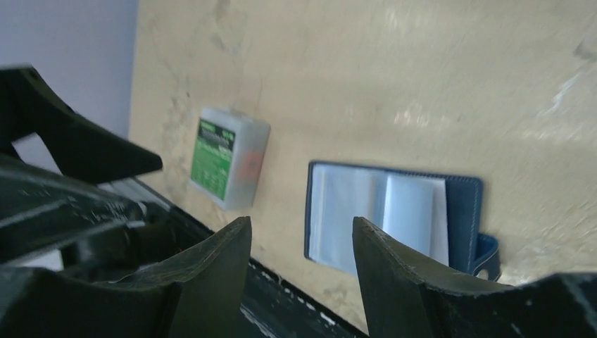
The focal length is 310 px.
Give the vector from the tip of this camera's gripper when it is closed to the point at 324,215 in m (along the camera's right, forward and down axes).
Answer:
(0.021, 0.148, 0.014)

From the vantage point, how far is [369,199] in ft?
0.869

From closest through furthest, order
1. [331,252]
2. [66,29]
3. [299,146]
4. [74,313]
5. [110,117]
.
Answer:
[74,313]
[331,252]
[299,146]
[66,29]
[110,117]

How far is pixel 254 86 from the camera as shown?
0.372m

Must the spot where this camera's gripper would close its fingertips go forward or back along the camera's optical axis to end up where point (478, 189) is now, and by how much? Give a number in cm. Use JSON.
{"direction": "forward", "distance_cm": 6.5}

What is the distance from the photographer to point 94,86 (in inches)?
23.57

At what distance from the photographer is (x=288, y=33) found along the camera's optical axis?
0.333 meters

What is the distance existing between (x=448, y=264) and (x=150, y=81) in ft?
1.849

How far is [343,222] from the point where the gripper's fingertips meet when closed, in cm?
13.9

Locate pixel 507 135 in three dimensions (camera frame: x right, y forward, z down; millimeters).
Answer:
(140, 208, -26)

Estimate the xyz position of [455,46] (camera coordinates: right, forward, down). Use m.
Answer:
(0.113, 0.227, -0.095)

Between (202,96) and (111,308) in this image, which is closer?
(111,308)

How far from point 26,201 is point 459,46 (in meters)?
0.293

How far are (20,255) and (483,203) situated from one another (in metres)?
0.290

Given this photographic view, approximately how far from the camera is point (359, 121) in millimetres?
281

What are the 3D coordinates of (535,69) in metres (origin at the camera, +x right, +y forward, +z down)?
(0.150, 0.196, -0.068)

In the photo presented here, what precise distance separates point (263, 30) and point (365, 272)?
32.8 centimetres

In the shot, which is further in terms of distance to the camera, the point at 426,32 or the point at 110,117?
the point at 110,117

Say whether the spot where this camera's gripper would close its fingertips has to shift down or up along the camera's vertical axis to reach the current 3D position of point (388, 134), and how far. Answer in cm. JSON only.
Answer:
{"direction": "up", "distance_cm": 5.9}

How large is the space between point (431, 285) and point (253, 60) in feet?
1.175

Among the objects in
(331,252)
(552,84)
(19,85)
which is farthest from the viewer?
(331,252)

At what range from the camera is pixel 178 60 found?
488 millimetres

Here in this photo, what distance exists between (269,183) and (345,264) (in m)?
0.134

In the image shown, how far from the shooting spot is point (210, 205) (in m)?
0.442

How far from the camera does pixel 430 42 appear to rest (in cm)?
23.9

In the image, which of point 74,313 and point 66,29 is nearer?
point 74,313

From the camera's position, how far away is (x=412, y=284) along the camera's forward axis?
6.8 centimetres
